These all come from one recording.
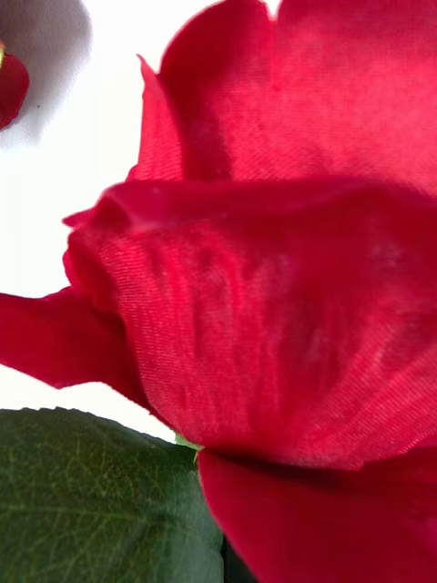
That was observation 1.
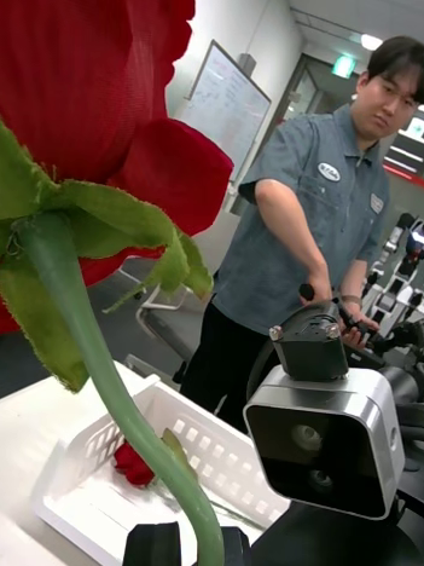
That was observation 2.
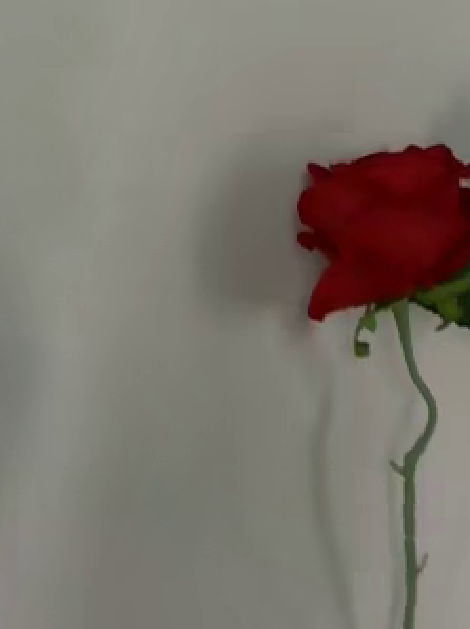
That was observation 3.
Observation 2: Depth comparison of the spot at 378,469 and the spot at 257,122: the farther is the spot at 257,122.
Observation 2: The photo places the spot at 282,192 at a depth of 107.8 cm.
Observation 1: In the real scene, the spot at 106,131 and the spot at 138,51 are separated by 2.1 cm, point to point.
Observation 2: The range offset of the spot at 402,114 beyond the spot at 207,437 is 36.5 cm.
